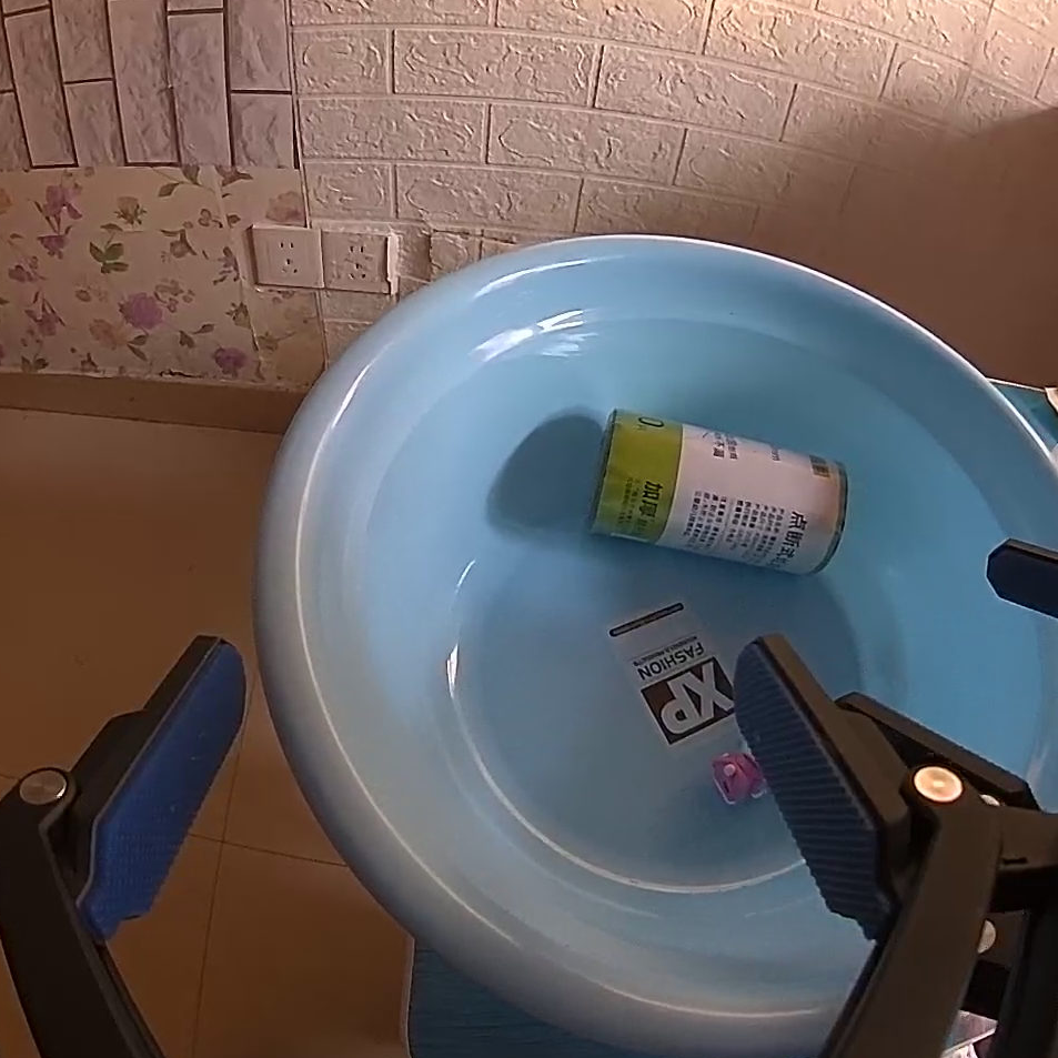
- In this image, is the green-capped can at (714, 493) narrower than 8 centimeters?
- yep
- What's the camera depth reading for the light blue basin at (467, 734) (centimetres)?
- 19.8 centimeters
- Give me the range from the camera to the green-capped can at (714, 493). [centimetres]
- 23.1 centimeters
